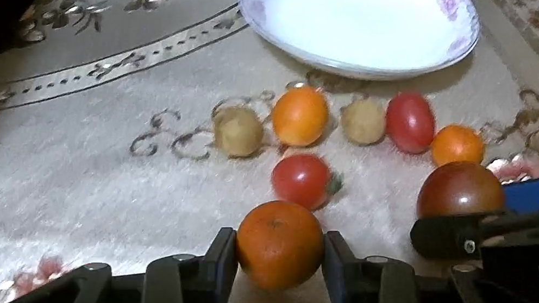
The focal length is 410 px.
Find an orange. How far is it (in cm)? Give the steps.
Location: (280, 242)
Edge pixels: (276, 200), (283, 289)
Span in the image = √((283 − 276)² + (289 − 200)²) = 89 px
True span ≈ 3.2 cm
Depth = focal length × true span ÷ span in the image = 410 × 3.2 ÷ 89 = 14.7 cm
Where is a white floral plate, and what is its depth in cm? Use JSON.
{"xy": [362, 14], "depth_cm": 31.7}
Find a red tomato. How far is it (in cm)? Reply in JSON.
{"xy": [410, 124], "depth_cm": 21.9}
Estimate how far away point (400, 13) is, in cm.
32.0
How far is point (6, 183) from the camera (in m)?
0.202
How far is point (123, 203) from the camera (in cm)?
20.1
